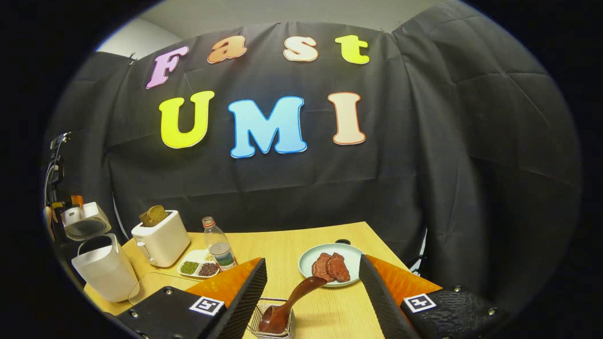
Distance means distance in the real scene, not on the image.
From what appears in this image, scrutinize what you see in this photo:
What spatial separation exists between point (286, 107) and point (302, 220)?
0.621 m

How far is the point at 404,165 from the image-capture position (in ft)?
2.687

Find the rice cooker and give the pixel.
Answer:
(104,265)

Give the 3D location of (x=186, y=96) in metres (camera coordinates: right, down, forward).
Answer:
(-0.607, -0.444, 0.751)

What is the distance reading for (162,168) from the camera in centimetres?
76.3

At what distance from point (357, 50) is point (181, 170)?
1222 millimetres

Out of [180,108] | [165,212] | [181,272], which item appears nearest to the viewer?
[181,272]

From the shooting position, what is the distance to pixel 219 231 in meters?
0.408

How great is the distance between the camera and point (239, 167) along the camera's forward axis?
0.830 metres

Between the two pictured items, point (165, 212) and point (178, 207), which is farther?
point (178, 207)

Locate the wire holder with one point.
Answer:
(271,330)

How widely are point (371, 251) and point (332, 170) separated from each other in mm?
461

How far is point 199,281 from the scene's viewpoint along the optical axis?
0.385 metres

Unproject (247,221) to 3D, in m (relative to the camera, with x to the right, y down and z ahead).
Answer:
(-0.270, 0.288, 0.849)

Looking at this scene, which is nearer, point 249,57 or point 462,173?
point 462,173

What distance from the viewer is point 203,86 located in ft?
2.515

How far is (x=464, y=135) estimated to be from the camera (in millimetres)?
553

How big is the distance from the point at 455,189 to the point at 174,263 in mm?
1190

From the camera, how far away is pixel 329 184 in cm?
85.5
